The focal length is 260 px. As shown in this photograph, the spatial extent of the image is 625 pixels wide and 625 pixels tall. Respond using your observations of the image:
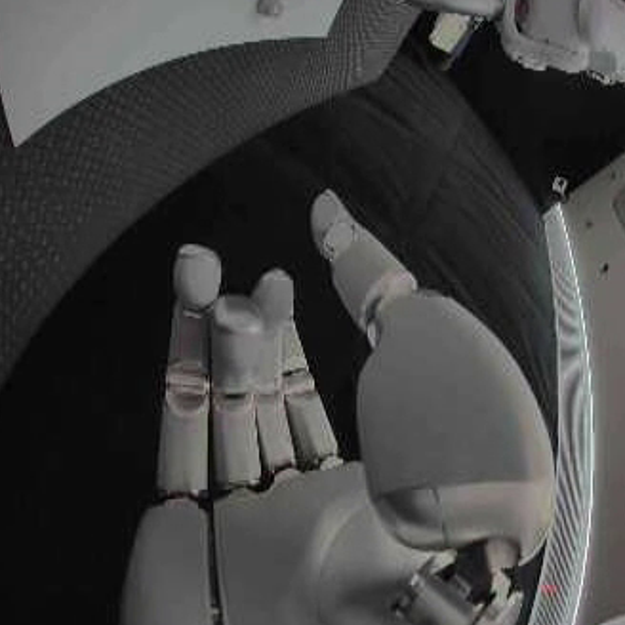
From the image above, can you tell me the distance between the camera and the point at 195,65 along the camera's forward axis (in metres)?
0.186

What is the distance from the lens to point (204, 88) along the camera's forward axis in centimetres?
21.6

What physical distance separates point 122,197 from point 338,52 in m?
0.390

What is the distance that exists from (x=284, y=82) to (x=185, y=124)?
17.3cm

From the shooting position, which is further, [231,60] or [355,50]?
[355,50]

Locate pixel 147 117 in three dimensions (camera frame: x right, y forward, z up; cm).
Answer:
(-15.2, 18.2, 13.9)

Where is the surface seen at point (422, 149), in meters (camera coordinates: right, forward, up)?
(0.620, 1.293, 0.770)

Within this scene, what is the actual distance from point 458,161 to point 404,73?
2.255 feet

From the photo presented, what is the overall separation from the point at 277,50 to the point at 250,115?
3.24 inches

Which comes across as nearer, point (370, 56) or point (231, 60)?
point (231, 60)

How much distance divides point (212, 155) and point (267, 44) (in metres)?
0.133

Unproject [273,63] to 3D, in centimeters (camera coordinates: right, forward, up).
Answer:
(-5.7, 27.3, 25.6)

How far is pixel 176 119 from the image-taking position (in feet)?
0.699

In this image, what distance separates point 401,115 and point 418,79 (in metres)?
0.691

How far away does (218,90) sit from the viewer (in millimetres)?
234

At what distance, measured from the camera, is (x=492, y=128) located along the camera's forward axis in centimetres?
212.8

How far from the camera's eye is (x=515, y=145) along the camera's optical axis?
6.914ft

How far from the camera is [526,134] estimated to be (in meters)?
1.959

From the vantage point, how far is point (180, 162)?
263 millimetres

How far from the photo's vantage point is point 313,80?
38.1 cm
